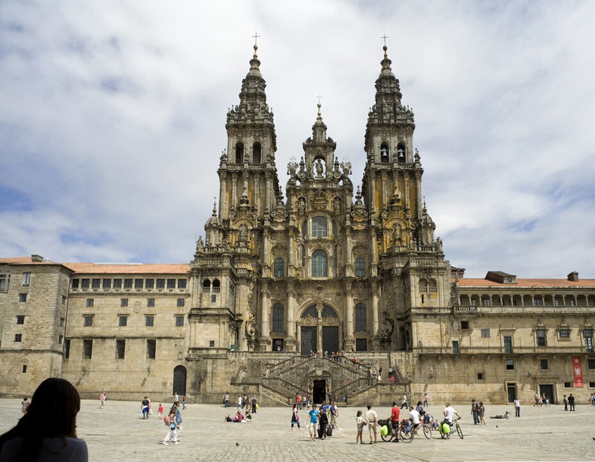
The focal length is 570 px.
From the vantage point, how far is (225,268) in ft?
208

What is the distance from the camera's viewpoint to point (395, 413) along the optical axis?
25.0 meters

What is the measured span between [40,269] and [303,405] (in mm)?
31931

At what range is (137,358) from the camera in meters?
60.8

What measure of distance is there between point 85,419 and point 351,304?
1516 inches

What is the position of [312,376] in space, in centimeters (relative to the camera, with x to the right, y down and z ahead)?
(141, 1360, 5369)

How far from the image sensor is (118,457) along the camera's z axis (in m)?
19.6

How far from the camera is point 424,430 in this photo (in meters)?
26.5

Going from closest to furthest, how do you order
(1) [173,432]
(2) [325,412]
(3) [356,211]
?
(1) [173,432] → (2) [325,412] → (3) [356,211]

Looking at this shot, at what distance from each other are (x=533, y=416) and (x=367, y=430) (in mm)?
17105

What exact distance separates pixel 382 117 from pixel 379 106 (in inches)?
94.4

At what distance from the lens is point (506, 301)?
64188mm

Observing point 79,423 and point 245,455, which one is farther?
point 79,423

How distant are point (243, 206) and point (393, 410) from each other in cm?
4947

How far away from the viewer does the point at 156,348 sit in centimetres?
6097

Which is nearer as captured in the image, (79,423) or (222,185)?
(79,423)

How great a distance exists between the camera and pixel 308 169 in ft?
245

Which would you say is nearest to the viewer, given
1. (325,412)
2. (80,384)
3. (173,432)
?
(173,432)

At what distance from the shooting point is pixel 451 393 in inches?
2311

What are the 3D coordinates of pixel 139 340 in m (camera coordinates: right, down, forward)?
(-16.90, 11.69, 61.28)

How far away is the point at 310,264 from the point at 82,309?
26.9 meters

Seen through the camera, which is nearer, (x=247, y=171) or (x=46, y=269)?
(x=46, y=269)

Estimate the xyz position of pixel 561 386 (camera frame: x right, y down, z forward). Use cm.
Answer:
(2726, 1602, 5906)
